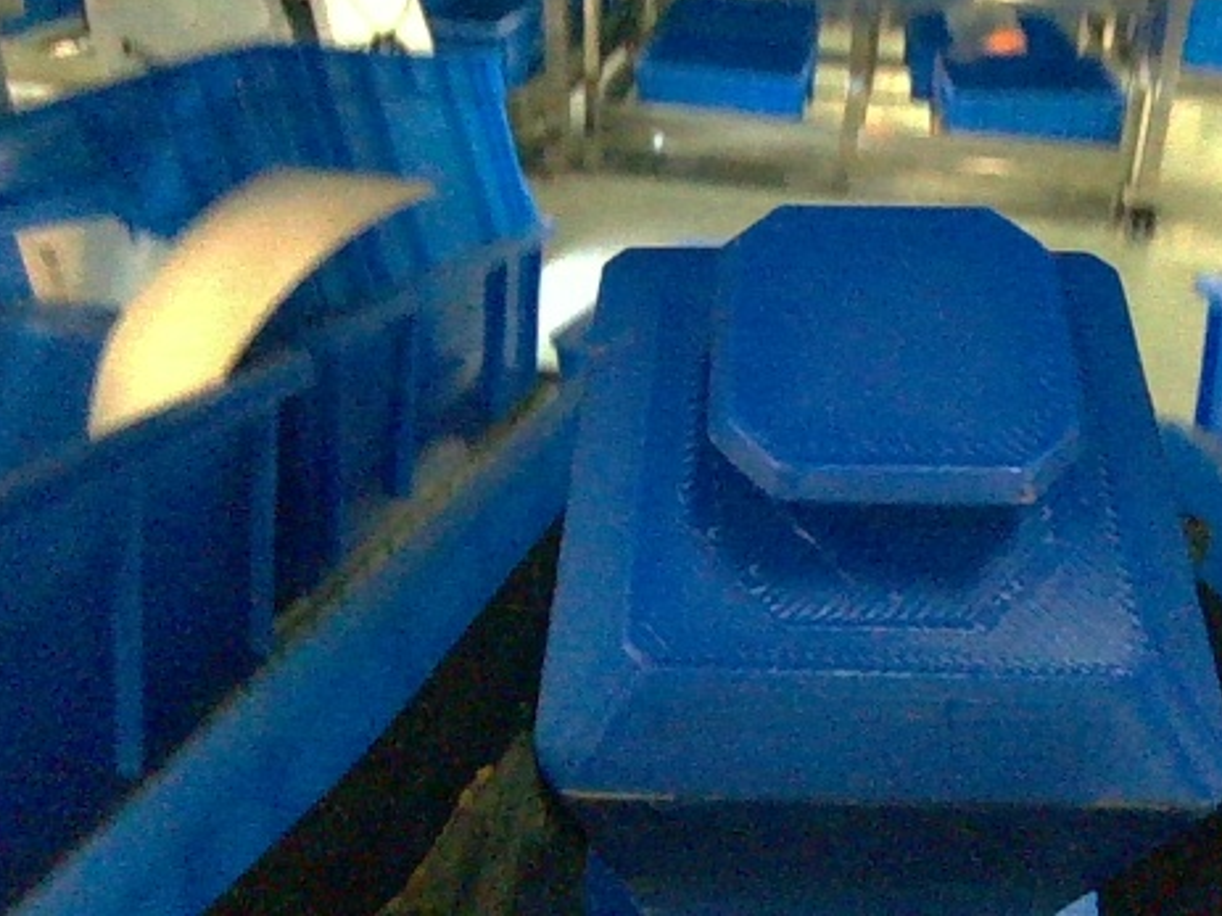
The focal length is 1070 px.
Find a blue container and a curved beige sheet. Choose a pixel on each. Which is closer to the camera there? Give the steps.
Blue container: pixel (877, 663), depth ≈ 6.1 cm
Curved beige sheet: pixel (259, 241), depth ≈ 54.6 cm
Depths: 6.1 < 54.6
Closer to the camera: blue container
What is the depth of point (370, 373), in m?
0.67
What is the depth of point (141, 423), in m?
0.43
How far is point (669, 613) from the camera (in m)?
0.06
